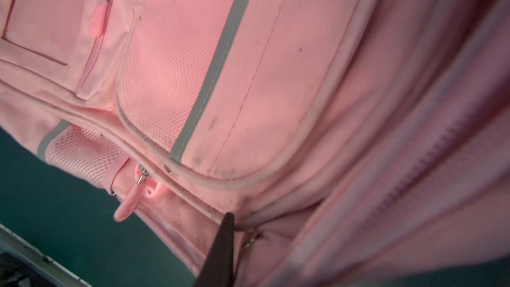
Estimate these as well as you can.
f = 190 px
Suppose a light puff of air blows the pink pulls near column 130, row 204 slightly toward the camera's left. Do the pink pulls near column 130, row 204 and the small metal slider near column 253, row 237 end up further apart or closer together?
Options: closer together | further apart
further apart
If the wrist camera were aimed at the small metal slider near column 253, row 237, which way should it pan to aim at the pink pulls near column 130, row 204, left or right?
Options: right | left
left
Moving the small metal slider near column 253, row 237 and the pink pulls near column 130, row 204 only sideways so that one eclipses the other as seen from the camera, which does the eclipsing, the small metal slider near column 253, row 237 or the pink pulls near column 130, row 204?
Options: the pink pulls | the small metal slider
the small metal slider
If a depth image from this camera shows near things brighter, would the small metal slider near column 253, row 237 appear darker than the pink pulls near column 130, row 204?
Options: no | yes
no
